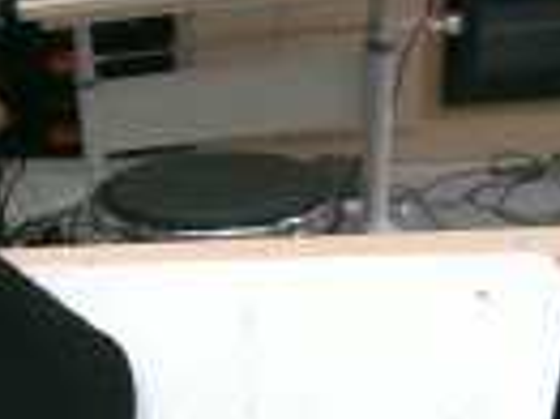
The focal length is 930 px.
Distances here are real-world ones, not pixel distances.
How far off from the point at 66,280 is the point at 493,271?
176 mm

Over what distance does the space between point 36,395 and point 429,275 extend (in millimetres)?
192

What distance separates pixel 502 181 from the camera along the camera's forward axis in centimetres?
256.9

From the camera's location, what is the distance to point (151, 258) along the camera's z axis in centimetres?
42.6

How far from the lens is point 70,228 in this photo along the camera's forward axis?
219.1 cm

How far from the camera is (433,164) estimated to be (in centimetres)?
271.6

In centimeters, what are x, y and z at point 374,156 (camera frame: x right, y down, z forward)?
(17.8, -10.4, 202.9)

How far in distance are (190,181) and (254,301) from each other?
2.986 feet

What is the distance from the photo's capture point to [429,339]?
35.0 cm

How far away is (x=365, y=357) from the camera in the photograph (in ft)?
1.108

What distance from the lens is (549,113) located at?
8.821 ft

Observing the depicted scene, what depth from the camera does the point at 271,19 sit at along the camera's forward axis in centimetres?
252.9

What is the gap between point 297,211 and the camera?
3.878 ft

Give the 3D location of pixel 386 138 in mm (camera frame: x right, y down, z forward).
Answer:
(201, -137, 2021)

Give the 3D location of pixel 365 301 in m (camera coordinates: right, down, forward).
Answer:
(0.032, 0.036, 0.380)

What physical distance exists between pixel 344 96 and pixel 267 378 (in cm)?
173.4
